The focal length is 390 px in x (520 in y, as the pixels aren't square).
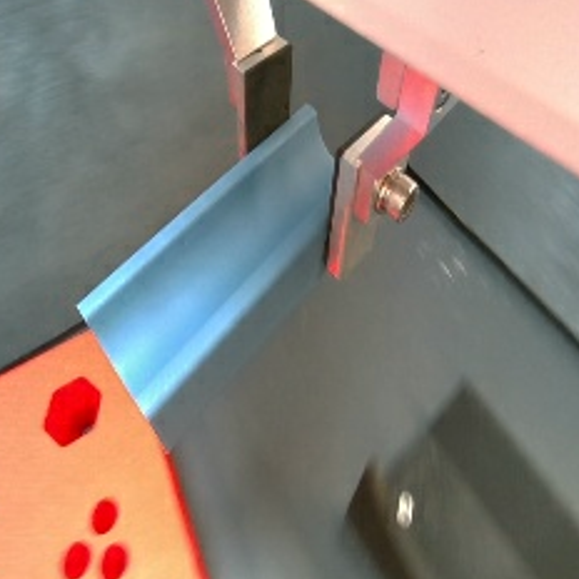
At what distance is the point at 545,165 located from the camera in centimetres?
35.0

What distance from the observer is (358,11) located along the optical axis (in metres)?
0.072

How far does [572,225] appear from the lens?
0.335 m

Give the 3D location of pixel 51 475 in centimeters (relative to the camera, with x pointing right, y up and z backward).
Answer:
(-13.9, -8.1, -22.2)

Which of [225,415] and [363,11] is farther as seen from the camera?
[225,415]

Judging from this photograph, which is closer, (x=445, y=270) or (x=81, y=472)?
(x=81, y=472)

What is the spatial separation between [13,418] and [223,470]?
13.6 centimetres

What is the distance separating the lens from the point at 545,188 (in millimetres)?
349

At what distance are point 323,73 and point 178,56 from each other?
0.474 ft

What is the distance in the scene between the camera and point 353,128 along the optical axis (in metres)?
0.417

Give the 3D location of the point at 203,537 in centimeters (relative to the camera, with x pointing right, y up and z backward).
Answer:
(-5.7, -12.3, -25.6)

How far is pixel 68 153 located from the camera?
30.4 centimetres

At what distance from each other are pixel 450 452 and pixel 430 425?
0.019m

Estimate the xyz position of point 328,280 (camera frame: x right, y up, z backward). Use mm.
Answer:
(35, 6, -359)

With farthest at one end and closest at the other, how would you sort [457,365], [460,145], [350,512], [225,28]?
1. [460,145]
2. [457,365]
3. [350,512]
4. [225,28]

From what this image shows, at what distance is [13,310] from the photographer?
0.298 meters

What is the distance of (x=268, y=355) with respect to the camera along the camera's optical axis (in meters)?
0.321

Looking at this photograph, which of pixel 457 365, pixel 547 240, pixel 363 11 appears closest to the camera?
pixel 363 11

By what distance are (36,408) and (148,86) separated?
20.8 centimetres

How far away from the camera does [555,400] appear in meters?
0.312

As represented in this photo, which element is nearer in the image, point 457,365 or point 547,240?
point 457,365

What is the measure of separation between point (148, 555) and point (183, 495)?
62mm

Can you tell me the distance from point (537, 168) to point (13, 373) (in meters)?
0.434
